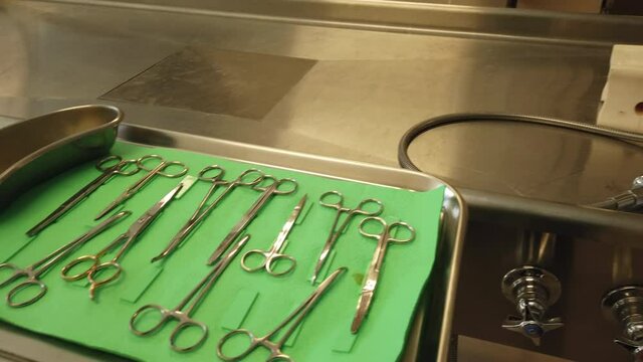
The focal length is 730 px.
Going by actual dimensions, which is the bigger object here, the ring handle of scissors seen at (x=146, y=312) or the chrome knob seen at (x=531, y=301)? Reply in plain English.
In real life, the chrome knob.

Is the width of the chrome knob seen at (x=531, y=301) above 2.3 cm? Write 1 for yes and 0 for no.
1

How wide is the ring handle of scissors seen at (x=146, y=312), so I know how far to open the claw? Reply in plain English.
About 2.4 cm across.

